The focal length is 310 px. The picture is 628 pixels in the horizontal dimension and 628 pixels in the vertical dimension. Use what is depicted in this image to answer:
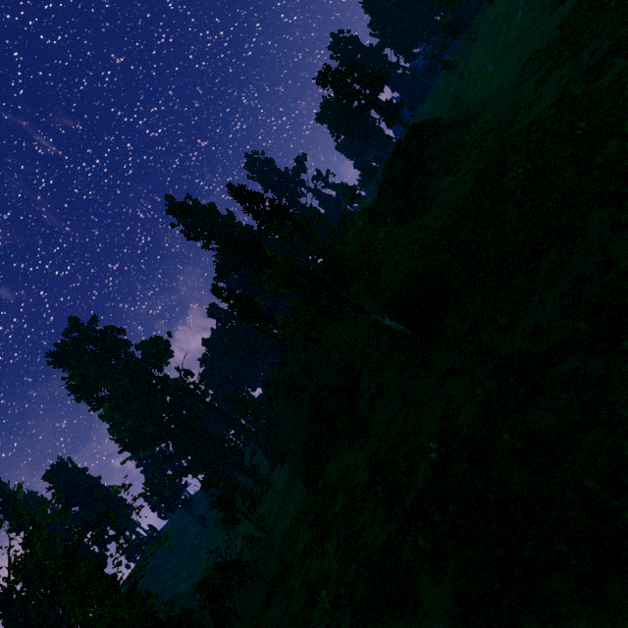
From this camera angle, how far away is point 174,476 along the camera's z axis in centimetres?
7456

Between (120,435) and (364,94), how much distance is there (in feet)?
295

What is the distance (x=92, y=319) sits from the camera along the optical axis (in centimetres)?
7825

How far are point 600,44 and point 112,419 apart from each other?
310 feet

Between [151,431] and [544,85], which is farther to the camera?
[151,431]

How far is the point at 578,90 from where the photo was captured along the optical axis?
16016 mm

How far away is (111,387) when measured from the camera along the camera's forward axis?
69.8 m

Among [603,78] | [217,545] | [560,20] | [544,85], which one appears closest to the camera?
[603,78]

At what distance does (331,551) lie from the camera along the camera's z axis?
51.8 feet

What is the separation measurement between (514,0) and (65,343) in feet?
346

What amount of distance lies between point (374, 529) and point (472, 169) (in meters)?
25.1

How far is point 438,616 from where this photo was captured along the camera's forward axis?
680 centimetres

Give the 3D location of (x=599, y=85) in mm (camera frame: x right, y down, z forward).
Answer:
(13029, -10427, 14352)

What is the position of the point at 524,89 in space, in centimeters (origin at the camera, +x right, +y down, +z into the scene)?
(1586, -1689, 2366)

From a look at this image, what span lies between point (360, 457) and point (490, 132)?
2602 cm

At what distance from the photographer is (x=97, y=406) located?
260 ft

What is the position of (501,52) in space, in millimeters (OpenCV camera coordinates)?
(24442, -34015, 40844)

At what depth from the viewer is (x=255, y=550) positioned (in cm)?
5491

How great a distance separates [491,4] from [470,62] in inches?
574

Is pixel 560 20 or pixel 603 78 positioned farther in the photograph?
pixel 560 20

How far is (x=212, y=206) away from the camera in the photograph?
67562 millimetres

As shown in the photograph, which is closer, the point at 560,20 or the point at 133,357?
the point at 560,20

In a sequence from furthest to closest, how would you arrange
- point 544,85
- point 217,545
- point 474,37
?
point 217,545 → point 474,37 → point 544,85
